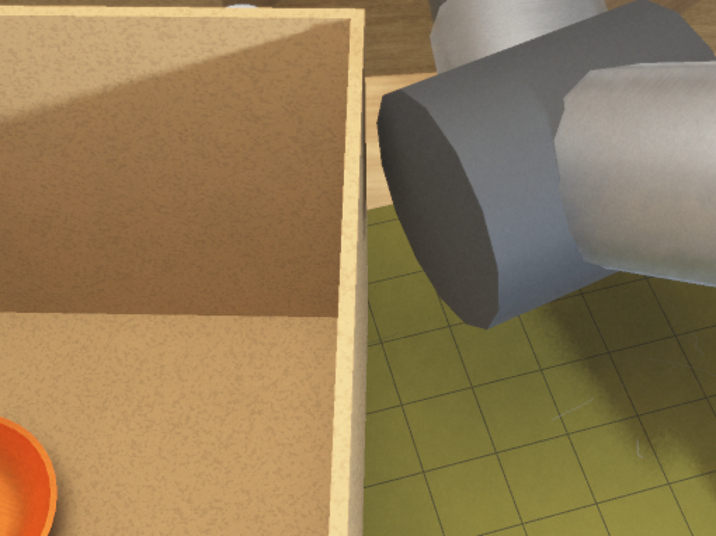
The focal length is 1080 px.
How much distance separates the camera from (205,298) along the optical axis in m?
0.568

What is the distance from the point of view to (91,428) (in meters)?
0.547

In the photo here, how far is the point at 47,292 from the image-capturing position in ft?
1.861

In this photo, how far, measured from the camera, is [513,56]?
377 mm

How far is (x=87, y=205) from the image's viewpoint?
0.502 m

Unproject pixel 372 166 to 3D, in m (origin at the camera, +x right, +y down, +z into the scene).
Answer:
(0.009, -0.061, 0.642)

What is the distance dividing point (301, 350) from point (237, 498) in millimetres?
87

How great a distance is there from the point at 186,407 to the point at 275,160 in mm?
153

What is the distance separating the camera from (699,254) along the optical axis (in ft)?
1.047

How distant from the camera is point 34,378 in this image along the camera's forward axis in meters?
0.563

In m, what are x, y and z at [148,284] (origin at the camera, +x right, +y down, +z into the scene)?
(-0.108, 0.008, 0.558)

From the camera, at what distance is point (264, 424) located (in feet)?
1.794

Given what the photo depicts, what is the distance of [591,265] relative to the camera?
1.229ft

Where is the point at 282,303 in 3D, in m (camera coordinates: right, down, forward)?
(-0.040, 0.019, 0.571)
